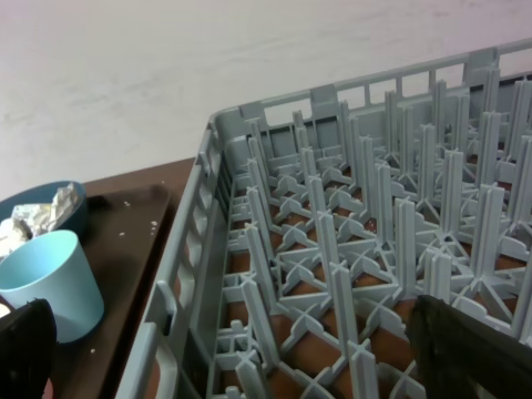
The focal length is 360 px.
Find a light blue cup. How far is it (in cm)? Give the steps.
Pixel: (49, 253)
Endpoints: (20, 247), (96, 323)
Apparent size = √((96 − 20)² + (323 − 247)²) = 107 px
Real size ≈ 10.0 cm
Distance = focal length × real size / apparent size = 360 × 10.0 / 107 = 33.6 cm
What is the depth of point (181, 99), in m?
0.57
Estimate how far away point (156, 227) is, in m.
0.46
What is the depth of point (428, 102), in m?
0.43
